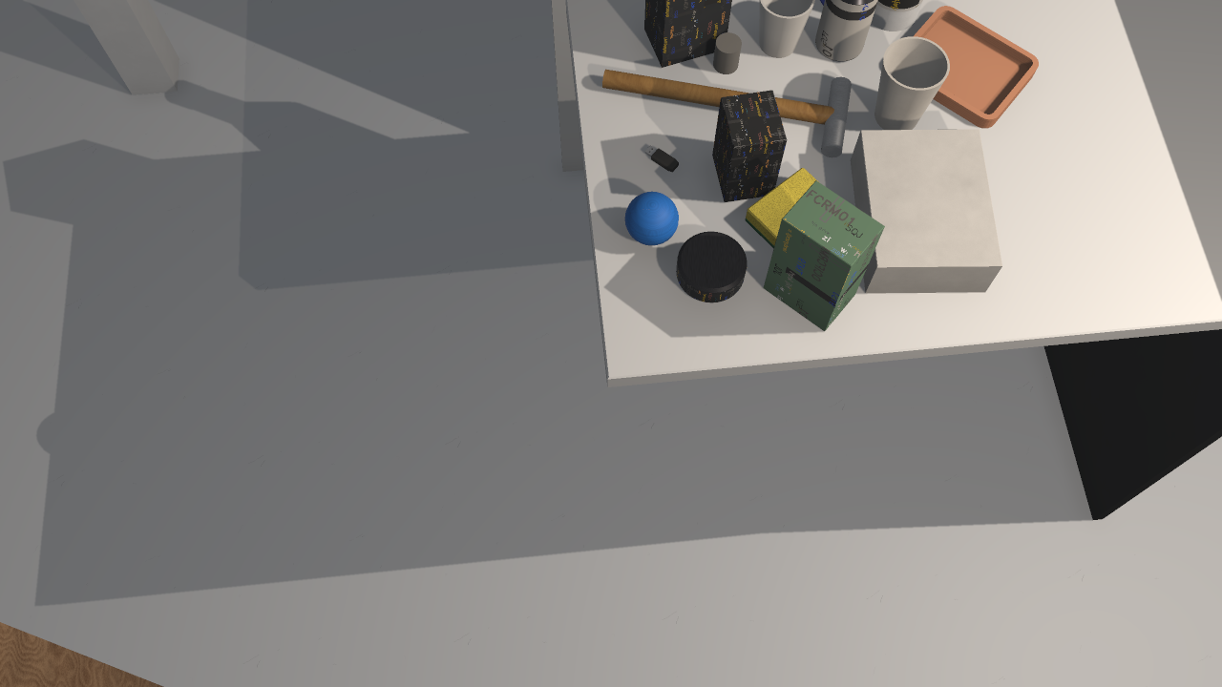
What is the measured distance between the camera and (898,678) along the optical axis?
2151mm

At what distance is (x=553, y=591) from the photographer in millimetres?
2217

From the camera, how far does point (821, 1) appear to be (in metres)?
1.61

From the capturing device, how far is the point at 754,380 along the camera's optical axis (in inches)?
94.37

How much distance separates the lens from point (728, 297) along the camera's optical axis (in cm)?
141.3

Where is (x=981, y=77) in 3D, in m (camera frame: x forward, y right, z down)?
(1.555, 0.499, -0.358)

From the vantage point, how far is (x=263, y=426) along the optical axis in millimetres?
2353

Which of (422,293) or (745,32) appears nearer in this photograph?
(745,32)

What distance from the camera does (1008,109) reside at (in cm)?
153.8

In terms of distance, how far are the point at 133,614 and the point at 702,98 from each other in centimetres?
149.0

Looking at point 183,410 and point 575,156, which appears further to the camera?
point 575,156

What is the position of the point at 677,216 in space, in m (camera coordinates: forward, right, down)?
(1.417, 0.081, -0.156)

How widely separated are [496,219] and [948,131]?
1.30 meters

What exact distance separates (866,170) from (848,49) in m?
0.22

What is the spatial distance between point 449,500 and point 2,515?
87.9 cm

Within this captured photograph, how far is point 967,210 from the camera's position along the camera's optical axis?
1.39m

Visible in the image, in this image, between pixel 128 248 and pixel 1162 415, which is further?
pixel 128 248
